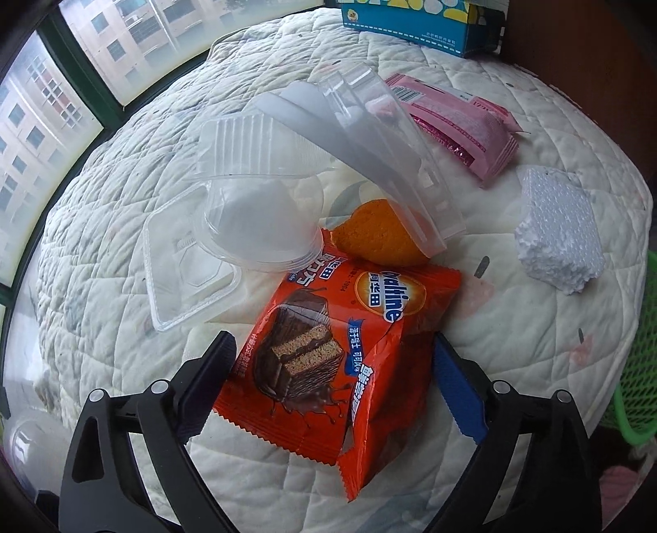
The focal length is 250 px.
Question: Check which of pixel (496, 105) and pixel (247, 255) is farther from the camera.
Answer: Pixel (496, 105)

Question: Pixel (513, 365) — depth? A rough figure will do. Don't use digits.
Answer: Ninety-eight millimetres

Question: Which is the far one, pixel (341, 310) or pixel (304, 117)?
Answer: Pixel (341, 310)

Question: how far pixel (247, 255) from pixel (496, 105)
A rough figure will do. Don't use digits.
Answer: Two hundred fourteen millimetres

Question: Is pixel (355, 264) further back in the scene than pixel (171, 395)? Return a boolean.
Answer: True

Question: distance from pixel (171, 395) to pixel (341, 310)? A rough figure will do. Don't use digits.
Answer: Seventy-one millimetres

